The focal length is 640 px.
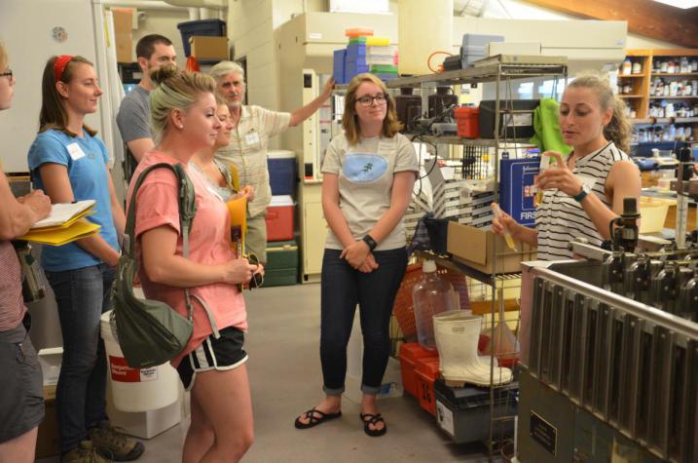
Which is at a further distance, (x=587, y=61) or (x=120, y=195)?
(x=587, y=61)

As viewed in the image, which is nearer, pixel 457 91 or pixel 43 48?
pixel 43 48

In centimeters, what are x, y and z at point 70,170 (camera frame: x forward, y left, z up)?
(237, 103, 23)

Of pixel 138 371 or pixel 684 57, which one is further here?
pixel 684 57

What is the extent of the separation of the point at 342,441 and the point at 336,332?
0.49 metres

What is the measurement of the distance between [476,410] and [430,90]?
1853 millimetres

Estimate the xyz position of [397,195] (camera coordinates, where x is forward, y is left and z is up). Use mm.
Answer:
(2826, -215, 159)

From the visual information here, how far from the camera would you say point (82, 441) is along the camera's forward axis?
2.55m

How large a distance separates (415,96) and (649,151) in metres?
6.23

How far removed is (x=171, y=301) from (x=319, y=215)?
3820 millimetres

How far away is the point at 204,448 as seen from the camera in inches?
75.7

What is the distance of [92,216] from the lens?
2469mm

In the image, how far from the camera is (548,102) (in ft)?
8.17

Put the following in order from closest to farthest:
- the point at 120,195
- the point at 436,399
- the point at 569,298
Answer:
1. the point at 569,298
2. the point at 436,399
3. the point at 120,195

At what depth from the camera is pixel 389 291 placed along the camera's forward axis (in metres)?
2.90

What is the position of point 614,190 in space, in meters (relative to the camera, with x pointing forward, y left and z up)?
(2.10, -0.87, 0.13)

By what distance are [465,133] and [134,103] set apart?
1.58 meters

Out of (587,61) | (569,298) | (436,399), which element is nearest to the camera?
(569,298)

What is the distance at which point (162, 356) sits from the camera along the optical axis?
165 centimetres

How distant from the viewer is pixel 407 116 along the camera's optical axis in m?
3.54

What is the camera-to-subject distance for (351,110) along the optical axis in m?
2.91

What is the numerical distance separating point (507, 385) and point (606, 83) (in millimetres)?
1321

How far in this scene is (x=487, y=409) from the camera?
2738 millimetres
